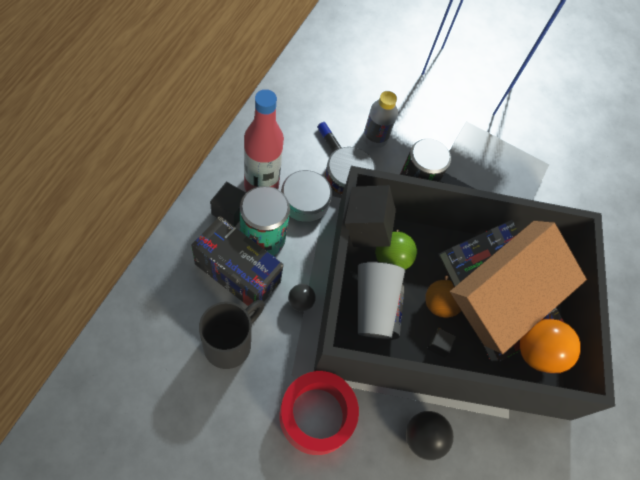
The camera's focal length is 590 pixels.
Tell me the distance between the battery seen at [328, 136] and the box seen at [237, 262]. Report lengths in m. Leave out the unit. 0.318
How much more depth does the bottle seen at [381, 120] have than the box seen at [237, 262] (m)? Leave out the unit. 0.140
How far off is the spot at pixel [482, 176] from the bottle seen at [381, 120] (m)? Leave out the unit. 0.207
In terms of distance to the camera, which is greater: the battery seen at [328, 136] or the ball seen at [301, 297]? battery
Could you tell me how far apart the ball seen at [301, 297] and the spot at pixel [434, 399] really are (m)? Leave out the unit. 0.252
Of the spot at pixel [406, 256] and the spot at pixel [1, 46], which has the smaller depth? spot at pixel [406, 256]
